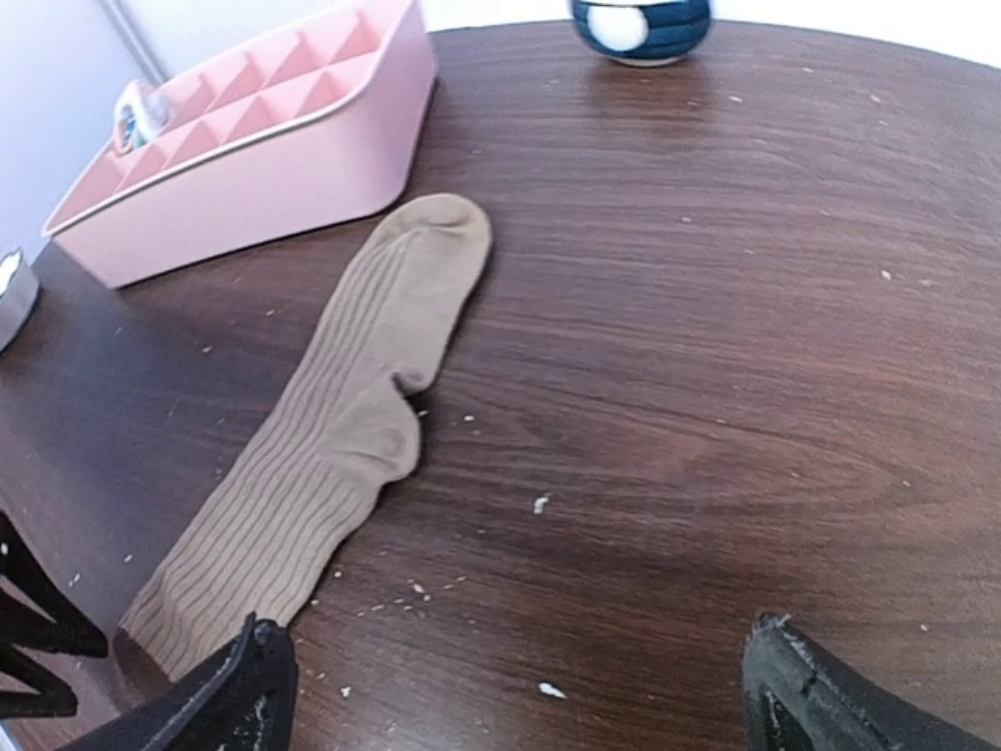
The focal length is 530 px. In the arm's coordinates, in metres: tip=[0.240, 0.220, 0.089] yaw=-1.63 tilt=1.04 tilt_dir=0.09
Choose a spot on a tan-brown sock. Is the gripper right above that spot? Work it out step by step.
Tan-brown sock: pixel (338, 437)
Going straight down, the gripper lands at: (575, 670)
Gap right in the image ≈ -0.097 m
Gap up in the image ≈ 0.097 m
Image right, in the arm's axes = (cos(yaw), sin(yaw)) = (cos(-1.63), sin(-1.63)) = (-0.059, -0.998)
Image up, in the arm's axes = (-sin(yaw), cos(yaw)) = (0.998, -0.059)
Move = gap right × image right + gap up × image up = -0.097 × (-0.059, -0.998) + 0.097 × (0.998, -0.059) = (0.103, 0.091) m
Goal = tip + move = (0.240, 0.220) + (0.103, 0.091) = (0.343, 0.311) m
Distance to move = √(0.103² + 0.091²) = 0.137 m
Lined up (within 0.02 m)? 0.137 ≥ 0.02, so no
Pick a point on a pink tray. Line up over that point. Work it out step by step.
Pink tray: pixel (293, 132)
Going straight down, the gripper lands at: (575, 670)
Gap right in the image ≈ -0.116 m
Gap up in the image ≈ 0.237 m
Image right, in the arm's axes = (cos(yaw), sin(yaw)) = (cos(-1.63), sin(-1.63)) = (-0.059, -0.998)
Image up, in the arm's axes = (-sin(yaw), cos(yaw)) = (0.998, -0.059)
Move = gap right × image right + gap up × image up = -0.116 × (-0.059, -0.998) + 0.237 × (0.998, -0.059) = (0.243, 0.102) m
Goal = tip + move = (0.240, 0.220) + (0.243, 0.102) = (0.483, 0.322) m
Distance to move = √(0.243² + 0.102²) = 0.264 m
Lined up to begin with (within 0.02 m)? 0.264 ≥ 0.02, so no
